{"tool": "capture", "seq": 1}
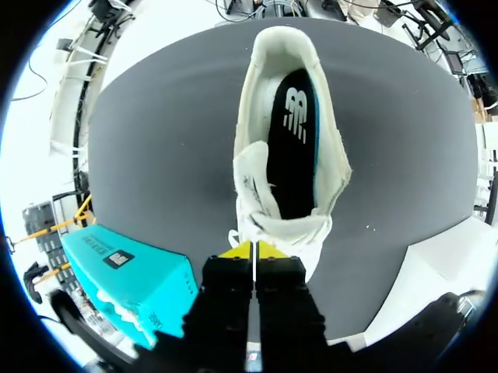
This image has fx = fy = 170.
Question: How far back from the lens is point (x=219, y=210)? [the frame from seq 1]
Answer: Depth: 9.0 in.

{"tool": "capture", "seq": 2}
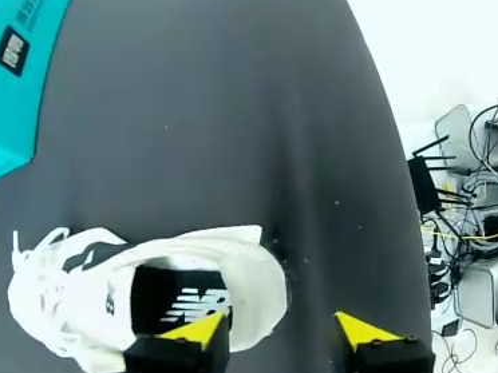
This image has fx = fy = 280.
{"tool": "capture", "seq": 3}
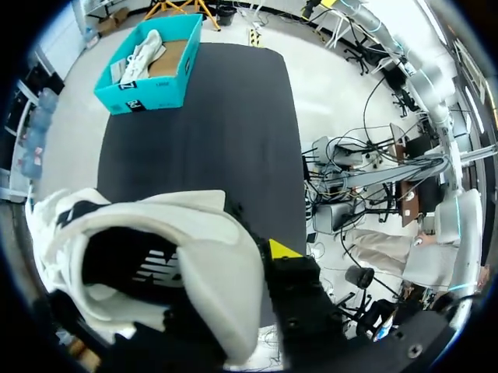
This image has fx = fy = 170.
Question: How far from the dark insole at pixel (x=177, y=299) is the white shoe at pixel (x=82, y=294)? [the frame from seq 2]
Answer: Approximately 2.9 in.

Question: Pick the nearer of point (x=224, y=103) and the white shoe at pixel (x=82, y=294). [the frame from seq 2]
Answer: The white shoe at pixel (x=82, y=294), it seems.

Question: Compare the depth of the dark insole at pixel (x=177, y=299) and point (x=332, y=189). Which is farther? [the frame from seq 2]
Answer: Point (x=332, y=189), I'd say.

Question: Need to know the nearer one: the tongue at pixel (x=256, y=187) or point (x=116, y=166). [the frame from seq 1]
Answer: It looks like the tongue at pixel (x=256, y=187) is nearer.

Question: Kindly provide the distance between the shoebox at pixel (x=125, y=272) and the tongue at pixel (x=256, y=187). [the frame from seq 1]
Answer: About 9.9 in.

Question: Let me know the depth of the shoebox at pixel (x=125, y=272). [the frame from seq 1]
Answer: Somewhere near 6.8 in.

